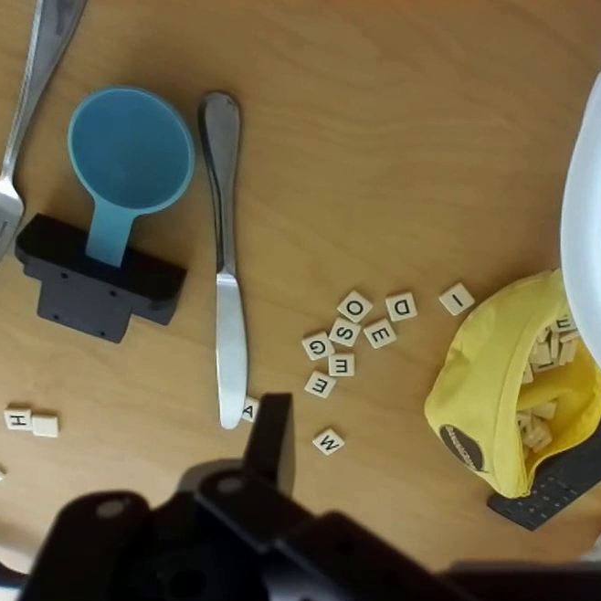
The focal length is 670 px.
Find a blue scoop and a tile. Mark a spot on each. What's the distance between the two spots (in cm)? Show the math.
Blue scoop: pixel (130, 140), depth ≈ 38.8 cm
Tile: pixel (402, 304), depth ≈ 46.5 cm
Offset in the image plane ≈ 18.7 cm
Depth offset = 46.5 − 38.8 = 7.7 cm
Straight-line distance = √(offset in the image plane² + depth offset²) = √(18.7² + 7.7²) = 20.2 cm
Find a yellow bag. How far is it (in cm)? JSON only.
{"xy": [479, 395], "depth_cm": 45.7}
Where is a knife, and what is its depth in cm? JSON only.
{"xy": [219, 120], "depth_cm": 39.6}
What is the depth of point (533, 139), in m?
0.406
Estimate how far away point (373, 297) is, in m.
0.465
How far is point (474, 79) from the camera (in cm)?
38.9
